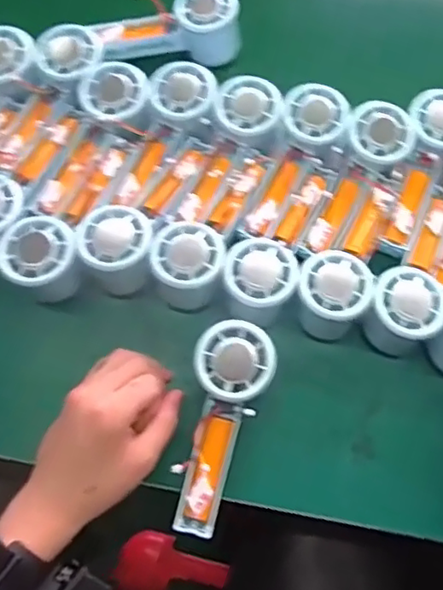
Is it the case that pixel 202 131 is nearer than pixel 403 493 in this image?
No

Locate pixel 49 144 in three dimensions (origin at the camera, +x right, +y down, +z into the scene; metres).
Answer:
(-0.149, -0.134, 0.520)

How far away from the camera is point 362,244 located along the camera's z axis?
490 mm

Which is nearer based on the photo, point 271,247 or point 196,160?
point 271,247

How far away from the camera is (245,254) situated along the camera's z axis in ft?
1.528

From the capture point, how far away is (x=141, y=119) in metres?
0.536

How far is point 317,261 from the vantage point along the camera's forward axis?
463mm

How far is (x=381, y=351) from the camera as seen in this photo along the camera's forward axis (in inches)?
19.24

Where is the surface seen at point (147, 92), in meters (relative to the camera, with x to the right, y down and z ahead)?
(-0.064, -0.179, 0.509)

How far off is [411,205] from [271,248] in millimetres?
136

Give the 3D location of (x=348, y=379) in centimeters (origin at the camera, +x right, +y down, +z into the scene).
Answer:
(10.7, 6.8, 49.2)

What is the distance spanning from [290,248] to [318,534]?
10.64 inches

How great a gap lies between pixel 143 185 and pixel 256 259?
0.408 ft

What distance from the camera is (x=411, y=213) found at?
19.52 inches

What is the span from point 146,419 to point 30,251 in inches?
6.19

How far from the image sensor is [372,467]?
47.9 centimetres

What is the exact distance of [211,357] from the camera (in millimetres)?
444

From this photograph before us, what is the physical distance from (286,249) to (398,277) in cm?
9.1

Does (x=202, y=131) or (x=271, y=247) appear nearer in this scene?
(x=271, y=247)

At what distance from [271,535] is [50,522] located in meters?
0.245

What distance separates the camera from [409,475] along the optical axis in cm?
47.3
